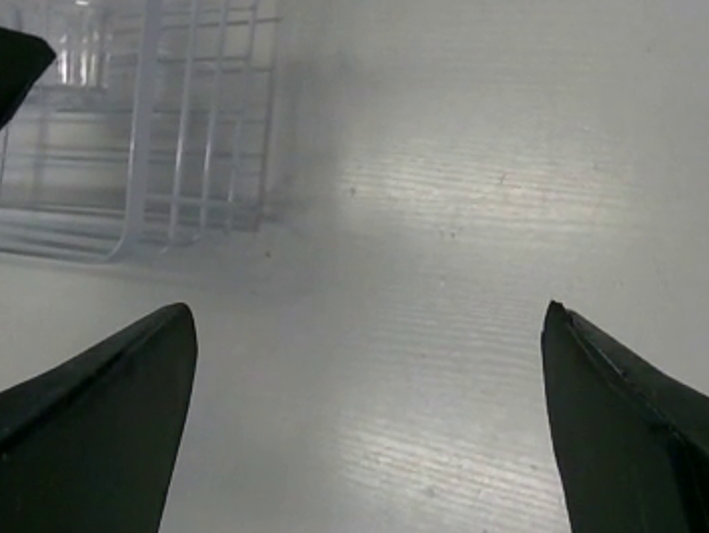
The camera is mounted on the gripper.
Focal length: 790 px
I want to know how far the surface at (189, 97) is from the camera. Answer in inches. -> Approximately 18.7 in.
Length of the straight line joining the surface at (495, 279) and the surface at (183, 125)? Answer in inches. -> 8.4 in
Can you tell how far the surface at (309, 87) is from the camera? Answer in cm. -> It's about 44.4 cm away.
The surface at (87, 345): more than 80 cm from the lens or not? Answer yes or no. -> No.
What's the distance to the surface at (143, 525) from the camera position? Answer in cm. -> Looks like 12.5 cm.
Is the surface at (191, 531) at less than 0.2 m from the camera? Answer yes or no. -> No.
